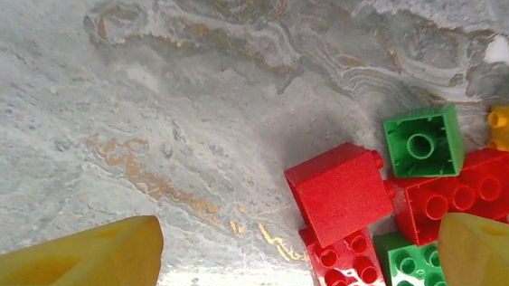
- If the gripper sweeps from the far right of the camera view to the far left, does it pass the green lego at pixel (422, 137) after or before passing its current position?
- before
- With 12 o'clock as straight ahead, which is closer to the direction of the green lego at pixel (422, 137) for a viewer in front of the camera looking back at it: 9 o'clock or 3 o'clock?
- 9 o'clock
- If you spun the picture half a turn, which of the green lego at pixel (422, 137) or the red studded plastic brick at pixel (346, 267) would sit higher in the frame?
- the red studded plastic brick
